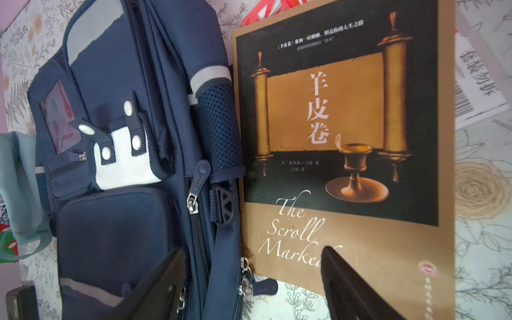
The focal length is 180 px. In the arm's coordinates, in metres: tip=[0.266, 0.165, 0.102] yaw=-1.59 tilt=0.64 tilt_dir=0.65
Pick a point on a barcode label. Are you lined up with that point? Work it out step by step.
Barcode label: pixel (463, 104)
Where the gripper would land if it went straight down: (282, 220)
Offset right in the image ~ 0.116 m
Offset up in the image ~ 0.081 m
Image right, in the arm's axes = (cos(yaw), sin(yaw)) = (cos(-1.59), sin(-1.59)) = (-0.019, -1.000)
Image up, in the arm's axes = (-sin(yaw), cos(yaw)) = (1.000, -0.019)
Move = offset right * image right + offset up * image up = 0.116 * (-0.019, -1.000) + 0.081 * (1.000, -0.019) = (0.079, -0.118) m
Target = tip + move = (0.266, 0.165) + (0.079, -0.118) = (0.345, 0.047) m
Distance to move = sqrt(0.079**2 + (-0.118)**2) = 0.142 m
Lined up (within 0.02 m)? 0.142 >= 0.02, so no
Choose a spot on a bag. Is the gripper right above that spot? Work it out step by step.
Bag: pixel (136, 78)
Where the gripper would land if it went straight down: (282, 220)
Offset right in the image ~ -0.130 m
Offset up in the image ~ 0.121 m
Image right, in the arm's axes = (cos(yaw), sin(yaw)) = (cos(-1.59), sin(-1.59)) = (-0.019, -1.000)
Image up, in the arm's axes = (-sin(yaw), cos(yaw)) = (1.000, -0.019)
Move = offset right * image right + offset up * image up = -0.130 * (-0.019, -1.000) + 0.121 * (1.000, -0.019) = (0.123, 0.128) m
Target = tip + move = (0.266, 0.165) + (0.123, 0.128) = (0.389, 0.293) m
Distance to move = sqrt(0.123**2 + 0.128**2) = 0.178 m
Lined up (within 0.02 m)? 0.178 >= 0.02, so no
